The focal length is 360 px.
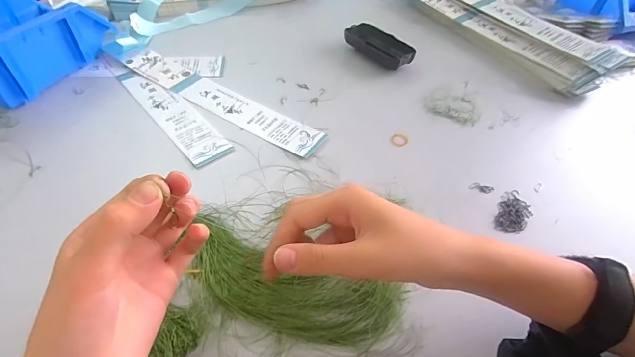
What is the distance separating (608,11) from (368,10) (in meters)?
0.39

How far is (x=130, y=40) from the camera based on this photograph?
531mm

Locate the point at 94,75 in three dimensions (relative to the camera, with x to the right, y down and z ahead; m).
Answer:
(-0.297, -0.137, 0.474)

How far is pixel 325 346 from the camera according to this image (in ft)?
0.86

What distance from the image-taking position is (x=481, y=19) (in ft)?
1.89

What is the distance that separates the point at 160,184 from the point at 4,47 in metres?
0.35

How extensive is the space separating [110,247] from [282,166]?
0.23 m

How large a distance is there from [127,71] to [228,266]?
0.34 m

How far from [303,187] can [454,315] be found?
0.587 ft

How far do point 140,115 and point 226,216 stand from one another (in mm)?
192

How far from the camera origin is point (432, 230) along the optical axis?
201mm

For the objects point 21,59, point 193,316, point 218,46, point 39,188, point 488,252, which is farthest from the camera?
point 218,46

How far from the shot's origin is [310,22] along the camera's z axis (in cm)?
60.8

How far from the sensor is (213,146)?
15.58 inches

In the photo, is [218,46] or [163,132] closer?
[163,132]

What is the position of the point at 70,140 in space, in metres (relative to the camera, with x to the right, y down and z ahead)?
(-0.272, -0.042, 0.392)

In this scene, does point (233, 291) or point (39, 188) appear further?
point (39, 188)

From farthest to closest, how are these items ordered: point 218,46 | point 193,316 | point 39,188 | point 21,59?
point 218,46, point 21,59, point 39,188, point 193,316

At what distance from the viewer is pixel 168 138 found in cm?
40.4

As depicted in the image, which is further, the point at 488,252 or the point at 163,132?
the point at 163,132

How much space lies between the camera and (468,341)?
0.27 meters

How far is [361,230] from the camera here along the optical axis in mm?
213

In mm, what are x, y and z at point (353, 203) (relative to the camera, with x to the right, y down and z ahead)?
(22, 15, 215)
